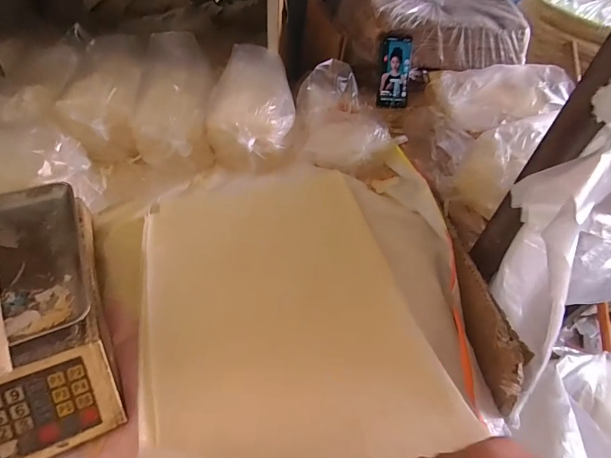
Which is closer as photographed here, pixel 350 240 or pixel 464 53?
pixel 350 240

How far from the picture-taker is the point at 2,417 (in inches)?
13.64

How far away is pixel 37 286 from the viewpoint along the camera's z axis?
0.395m

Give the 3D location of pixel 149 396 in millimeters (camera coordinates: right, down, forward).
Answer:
(-176, 190, 393)

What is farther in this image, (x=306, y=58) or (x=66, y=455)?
(x=306, y=58)

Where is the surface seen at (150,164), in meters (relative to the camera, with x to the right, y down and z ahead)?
(-0.297, -0.125, 0.666)

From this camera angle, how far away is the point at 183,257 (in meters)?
0.519

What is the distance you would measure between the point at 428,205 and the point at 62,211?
1.741ft

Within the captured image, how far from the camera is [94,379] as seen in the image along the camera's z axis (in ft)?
1.242

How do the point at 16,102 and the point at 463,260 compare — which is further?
the point at 16,102

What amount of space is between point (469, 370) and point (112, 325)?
473 millimetres

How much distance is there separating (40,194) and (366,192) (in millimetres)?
506

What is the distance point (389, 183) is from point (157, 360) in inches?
19.43

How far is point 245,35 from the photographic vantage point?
3.540 ft

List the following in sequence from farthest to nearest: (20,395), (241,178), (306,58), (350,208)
1. (306,58)
2. (241,178)
3. (350,208)
4. (20,395)

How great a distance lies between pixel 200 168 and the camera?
66.2 centimetres

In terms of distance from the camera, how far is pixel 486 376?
0.481 metres

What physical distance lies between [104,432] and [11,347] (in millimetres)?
131

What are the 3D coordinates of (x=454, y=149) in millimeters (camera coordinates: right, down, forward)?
(295, -157, 687)

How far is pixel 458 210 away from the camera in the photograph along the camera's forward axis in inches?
23.69

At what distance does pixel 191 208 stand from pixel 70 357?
11.35 inches

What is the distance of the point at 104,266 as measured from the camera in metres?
0.515

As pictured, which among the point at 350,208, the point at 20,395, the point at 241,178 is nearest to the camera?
the point at 20,395
